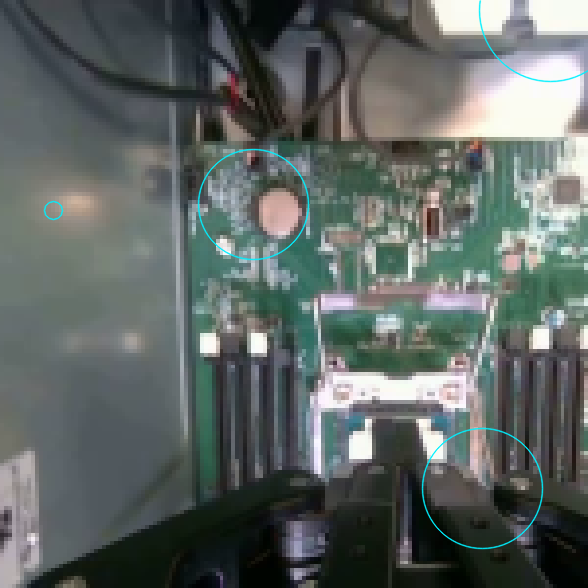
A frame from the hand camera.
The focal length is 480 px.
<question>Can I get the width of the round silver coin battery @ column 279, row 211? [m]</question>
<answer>0.018 metres</answer>
